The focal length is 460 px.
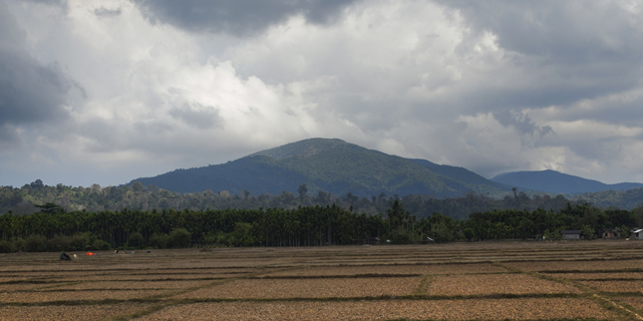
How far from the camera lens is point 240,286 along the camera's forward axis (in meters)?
34.0

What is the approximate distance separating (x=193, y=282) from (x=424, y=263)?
2518cm

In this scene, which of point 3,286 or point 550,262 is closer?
point 3,286

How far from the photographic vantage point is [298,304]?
2553 centimetres

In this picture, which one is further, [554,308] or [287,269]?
[287,269]

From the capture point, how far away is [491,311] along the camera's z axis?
21.8m

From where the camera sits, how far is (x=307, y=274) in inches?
1654

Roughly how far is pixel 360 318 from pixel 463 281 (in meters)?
13.9

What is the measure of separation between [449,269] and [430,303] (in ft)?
62.1

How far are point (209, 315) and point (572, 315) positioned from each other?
16745 mm

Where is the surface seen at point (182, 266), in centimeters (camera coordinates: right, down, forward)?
(-1638, 1255, 5466)

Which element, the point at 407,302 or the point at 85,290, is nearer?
the point at 407,302

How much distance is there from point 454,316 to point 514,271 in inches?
791

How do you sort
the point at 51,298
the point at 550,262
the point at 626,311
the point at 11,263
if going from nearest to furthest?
the point at 626,311 → the point at 51,298 → the point at 550,262 → the point at 11,263

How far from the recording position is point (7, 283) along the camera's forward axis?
39562 mm

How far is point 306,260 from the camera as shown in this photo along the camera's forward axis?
61.8 metres

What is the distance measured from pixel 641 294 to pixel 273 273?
95.6ft

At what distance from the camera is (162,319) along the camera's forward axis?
22.0 m

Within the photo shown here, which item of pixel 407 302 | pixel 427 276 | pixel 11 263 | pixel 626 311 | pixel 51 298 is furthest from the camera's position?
pixel 11 263

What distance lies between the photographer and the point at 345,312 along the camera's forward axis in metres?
22.7

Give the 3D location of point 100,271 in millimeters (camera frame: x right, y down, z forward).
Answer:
(-24110, 12109, 50375)

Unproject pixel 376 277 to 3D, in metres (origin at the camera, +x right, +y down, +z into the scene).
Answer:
(4.44, 9.49, 37.47)

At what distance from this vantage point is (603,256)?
53.4 meters
